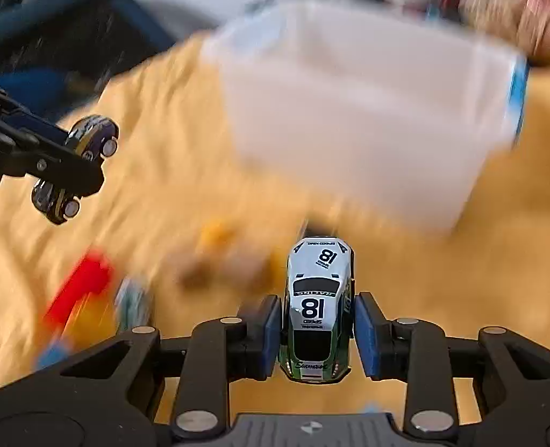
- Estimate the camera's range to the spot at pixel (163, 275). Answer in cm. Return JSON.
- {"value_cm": 32.2}
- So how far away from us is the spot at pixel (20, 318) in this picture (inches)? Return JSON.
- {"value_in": 11.0}
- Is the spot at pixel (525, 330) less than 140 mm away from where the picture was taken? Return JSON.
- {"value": false}
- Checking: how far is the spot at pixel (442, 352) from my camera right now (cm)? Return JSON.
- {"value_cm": 7.9}
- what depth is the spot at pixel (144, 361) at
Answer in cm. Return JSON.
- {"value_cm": 7.8}
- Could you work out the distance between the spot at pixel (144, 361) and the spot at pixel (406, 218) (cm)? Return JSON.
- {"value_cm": 30.4}
